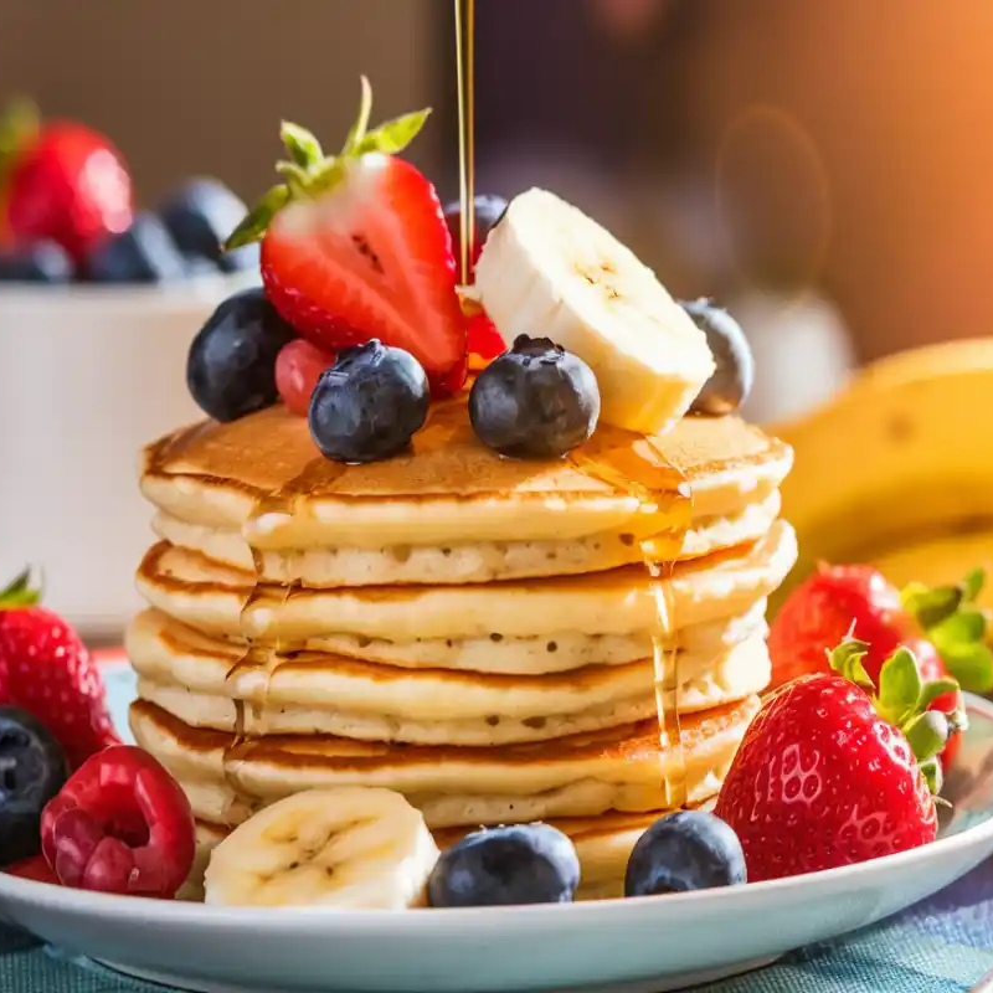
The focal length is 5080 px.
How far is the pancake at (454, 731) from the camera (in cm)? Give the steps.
Edges: (175, 715), (766, 679)
True size ≈ 7.3 cm
Size in the image = √((766 - 175)² + (715 - 679)²) = 592 px
Distance = focal length · true size / size in the image = 5080 · 7.3 / 592 = 62.6 cm
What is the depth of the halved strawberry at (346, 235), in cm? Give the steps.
Edges: (364, 77), (451, 394)
True size ≈ 4.2 cm
Size in the image = √((451 - 364)² + (394 - 77)²) = 329 px
Distance = focal length · true size / size in the image = 5080 · 4.2 / 329 = 64.9 cm
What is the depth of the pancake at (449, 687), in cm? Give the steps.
Edges: (131, 659), (767, 679)
True size ≈ 7.8 cm
Size in the image = √((767 - 131)² + (679 - 659)²) = 636 px
Distance = focal length · true size / size in the image = 5080 · 7.8 / 636 = 62.3 cm
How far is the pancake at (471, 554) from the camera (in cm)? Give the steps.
Edges: (159, 538), (772, 522)
True size ≈ 7.6 cm
Size in the image = √((772 - 159)² + (538 - 522)²) = 613 px
Distance = focal length · true size / size in the image = 5080 · 7.6 / 613 = 63.0 cm
